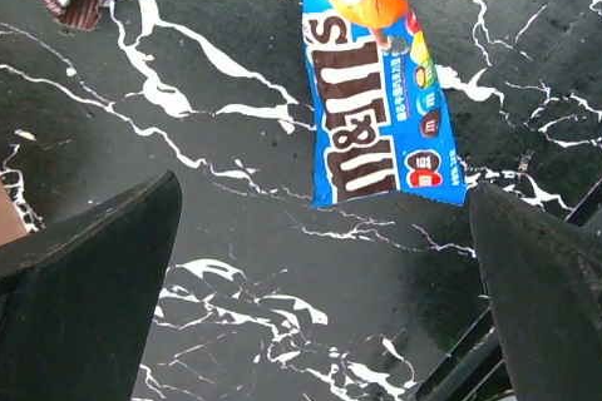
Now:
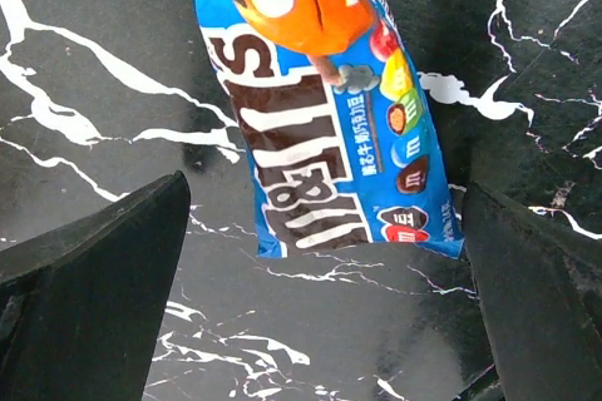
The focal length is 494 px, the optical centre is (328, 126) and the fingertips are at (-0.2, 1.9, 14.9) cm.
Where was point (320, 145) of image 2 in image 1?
[371, 96]
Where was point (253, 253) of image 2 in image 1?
[295, 212]
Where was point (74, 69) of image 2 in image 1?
[183, 56]
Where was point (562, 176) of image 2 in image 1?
[525, 145]
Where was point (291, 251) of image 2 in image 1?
[340, 195]
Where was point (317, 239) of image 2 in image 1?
[360, 184]
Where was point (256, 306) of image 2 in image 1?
[289, 264]
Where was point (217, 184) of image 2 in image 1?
[273, 151]
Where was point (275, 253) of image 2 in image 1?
[327, 199]
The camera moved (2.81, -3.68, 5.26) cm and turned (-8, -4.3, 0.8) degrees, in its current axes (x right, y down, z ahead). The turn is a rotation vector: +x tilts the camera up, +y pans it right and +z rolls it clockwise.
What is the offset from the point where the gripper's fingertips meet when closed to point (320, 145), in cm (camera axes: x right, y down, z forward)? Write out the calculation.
Match in image 1: (371, 96)
Lens distortion: small
With the camera's turn undone = (371, 96) rotated by (8, 4.3, -0.8) degrees = (409, 24)
Shift in y = 24 - 145 = -121 px
Pixels from centre = 24 - 126 = -102 px
Depth = (focal length * move down - pixels from centre * move ahead) / shift = (494 * (-3.68) - (-102) * 5.26) / (-121) = (-1817.92 - (-536.52)) / (-121) = -1281.4 / (-121) = 10.6 cm
Right of the camera = (x - centre x) * depth / focal length = (320 - 328) * 10.6 / 494 = -0.2 cm
Down from the camera = (y - centre y) * depth / focal length = (145 - 126) * 10.6 / 494 = 0.4 cm
Offset = (right, down, depth) - fingertips = (-0.2, 0.4, 10.6) - (-0.2, 1.9, 14.9) = (0.0, -1.5, -4.3) cm
Between the fingers? no
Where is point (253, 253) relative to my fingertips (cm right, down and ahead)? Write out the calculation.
Match in image 1: (295, 212)
Lens distortion: small
With the camera's turn undone = (295, 212) rotated by (8, 4.3, -0.8) degrees = (333, 142)
Shift in y = 142 - 253 = -111 px
Pixels from centre = 142 - 126 = 16 px
Depth = (focal length * move down - pixels from centre * move ahead) / shift = (494 * (-3.68) - 16 * 5.26) / (-111) = (-1817.92 - 84.16) / (-111) = -1902.08 / (-111) = 17.1 cm
Right of the camera = (x - centre x) * depth / focal length = (253 - 328) * 17.1 / 494 = -2.6 cm
Down from the camera = (y - centre y) * depth / focal length = (253 - 126) * 17.1 / 494 = 4.4 cm
Offset = (right, down, depth) - fingertips = (-2.6, 4.4, 17.1) - (-0.2, 1.9, 14.9) = (-2.4, 2.5, 2.2) cm
Between the fingers? no
